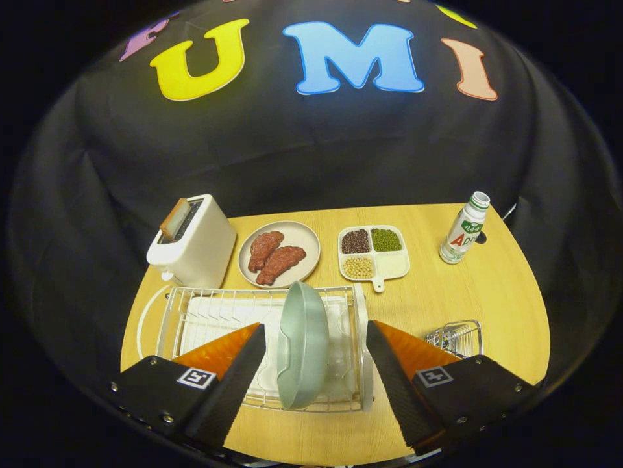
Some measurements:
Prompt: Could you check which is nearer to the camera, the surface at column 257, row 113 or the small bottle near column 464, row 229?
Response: the small bottle near column 464, row 229

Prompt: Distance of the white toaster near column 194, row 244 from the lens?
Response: 0.374 metres

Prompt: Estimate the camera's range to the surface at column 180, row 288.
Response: 0.371 metres

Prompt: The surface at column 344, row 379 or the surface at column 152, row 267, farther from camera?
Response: the surface at column 152, row 267

